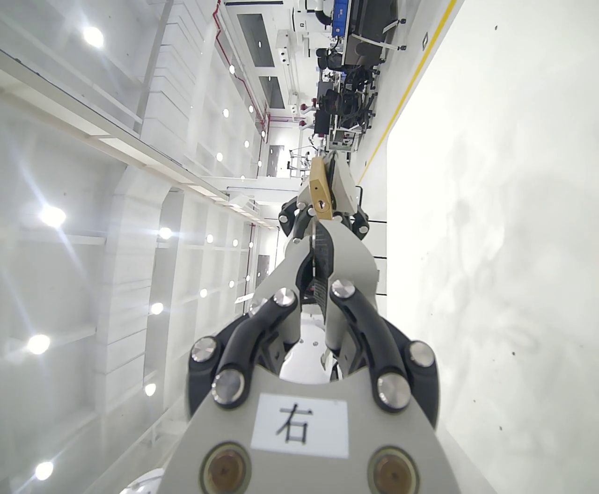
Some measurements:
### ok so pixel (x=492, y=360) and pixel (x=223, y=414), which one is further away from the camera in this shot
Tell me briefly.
That would be pixel (x=492, y=360).

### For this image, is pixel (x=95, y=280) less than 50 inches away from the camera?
no

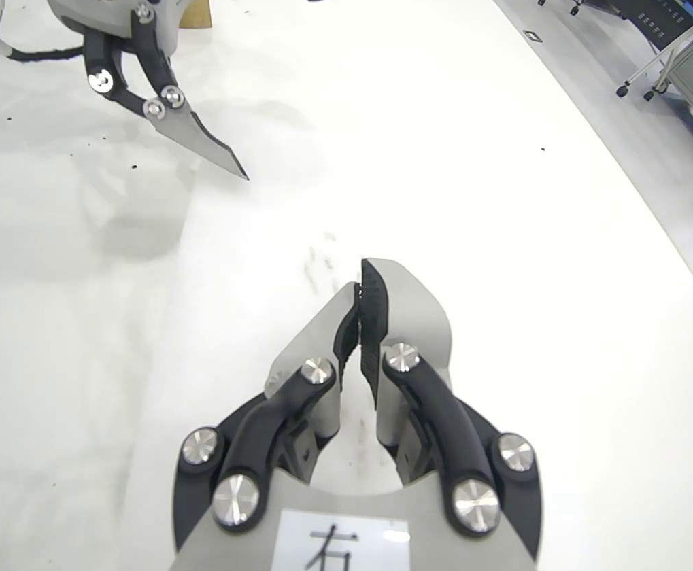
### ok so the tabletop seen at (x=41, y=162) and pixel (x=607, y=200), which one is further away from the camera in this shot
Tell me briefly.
That would be pixel (x=607, y=200).

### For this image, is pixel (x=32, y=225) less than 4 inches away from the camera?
no

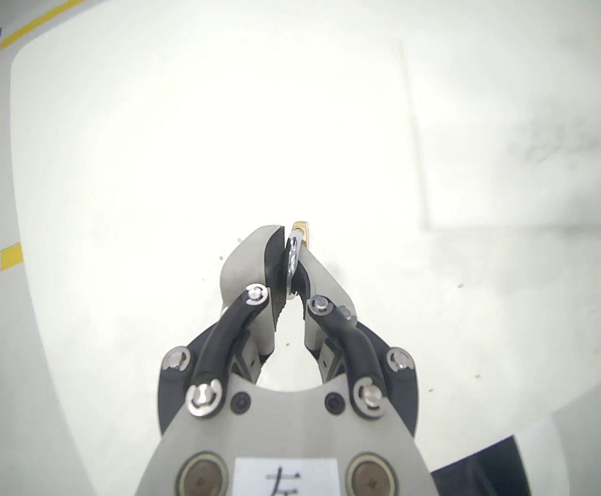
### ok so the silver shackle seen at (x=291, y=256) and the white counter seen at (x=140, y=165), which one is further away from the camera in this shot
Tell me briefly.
That would be the white counter.

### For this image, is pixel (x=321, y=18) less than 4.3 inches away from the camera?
no

